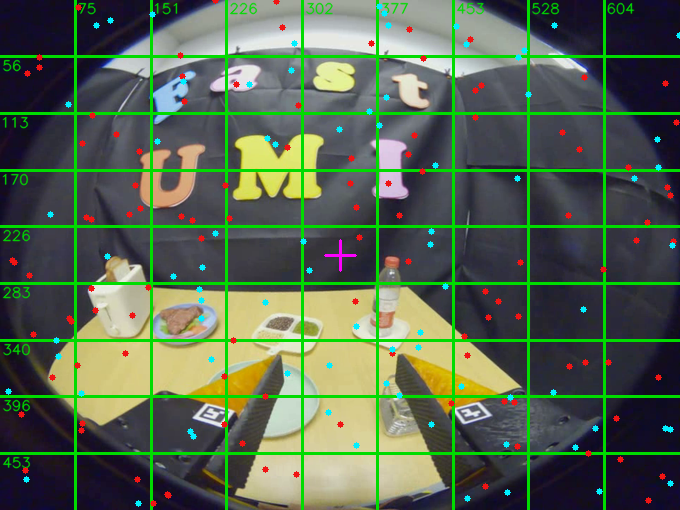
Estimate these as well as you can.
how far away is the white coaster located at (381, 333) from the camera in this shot The white coaster located at (381, 333) has a depth from the camera of 53.7 centimeters.
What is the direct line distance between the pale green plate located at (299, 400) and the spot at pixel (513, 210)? distance from the pale green plate located at (299, 400) to the spot at pixel (513, 210) is roughly 102.2 centimeters
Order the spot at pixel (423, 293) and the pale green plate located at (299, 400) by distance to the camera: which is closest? Of the spot at pixel (423, 293) and the pale green plate located at (299, 400), the one in front from the camera's view is the pale green plate located at (299, 400).
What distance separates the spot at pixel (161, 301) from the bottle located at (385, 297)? Straight-line distance, the spot at pixel (161, 301) to the bottle located at (385, 297): 72.8 centimeters.
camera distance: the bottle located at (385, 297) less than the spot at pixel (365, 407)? No.
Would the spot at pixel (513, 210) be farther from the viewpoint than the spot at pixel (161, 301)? Yes.
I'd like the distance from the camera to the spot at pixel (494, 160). Measured from the camera, the spot at pixel (494, 160) is 76.0 centimeters away.
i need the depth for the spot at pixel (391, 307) Measured from the camera, the spot at pixel (391, 307) is 51.3 centimeters away.
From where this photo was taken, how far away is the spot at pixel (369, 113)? The spot at pixel (369, 113) sits 84.4 centimeters from the camera.
